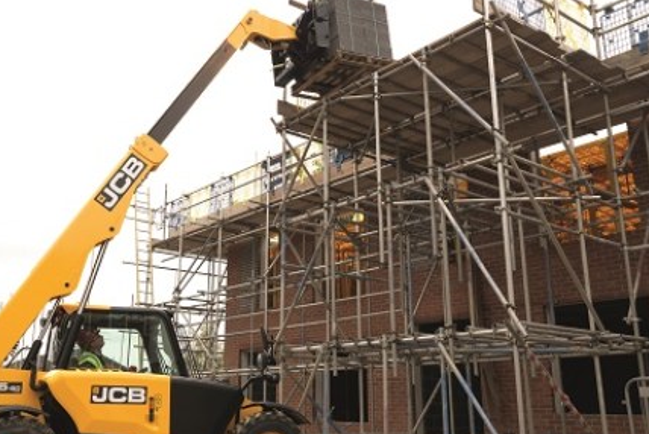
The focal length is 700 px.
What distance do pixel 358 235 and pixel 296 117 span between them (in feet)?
7.65

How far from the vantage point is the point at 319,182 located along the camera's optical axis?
50.0 ft

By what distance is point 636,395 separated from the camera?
11028 mm

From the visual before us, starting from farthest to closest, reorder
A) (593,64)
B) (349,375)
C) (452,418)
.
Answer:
1. (349,375)
2. (452,418)
3. (593,64)

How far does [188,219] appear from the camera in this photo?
62.3ft

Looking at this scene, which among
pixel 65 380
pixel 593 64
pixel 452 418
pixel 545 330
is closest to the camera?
pixel 65 380

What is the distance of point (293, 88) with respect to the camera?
11.3m

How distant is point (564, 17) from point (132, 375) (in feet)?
27.8

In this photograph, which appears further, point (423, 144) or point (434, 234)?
point (423, 144)

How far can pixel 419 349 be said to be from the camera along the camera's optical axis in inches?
376

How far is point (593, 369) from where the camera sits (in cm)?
1160

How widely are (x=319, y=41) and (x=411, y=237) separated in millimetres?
4359

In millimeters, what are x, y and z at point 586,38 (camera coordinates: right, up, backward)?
(4241, 2893, -11666)

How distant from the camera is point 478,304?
12853 millimetres

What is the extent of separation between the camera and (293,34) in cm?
1100

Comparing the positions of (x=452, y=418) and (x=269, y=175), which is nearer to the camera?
(x=452, y=418)

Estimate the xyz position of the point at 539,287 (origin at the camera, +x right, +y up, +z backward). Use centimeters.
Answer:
(369, -122, -1224)

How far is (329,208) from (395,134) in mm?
2598

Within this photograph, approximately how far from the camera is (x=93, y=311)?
799cm

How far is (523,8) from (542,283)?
15.0 ft

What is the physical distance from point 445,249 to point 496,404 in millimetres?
4246

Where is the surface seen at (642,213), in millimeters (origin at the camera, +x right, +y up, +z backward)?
(4545, 50, -10267)

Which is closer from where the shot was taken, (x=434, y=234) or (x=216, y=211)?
(x=434, y=234)
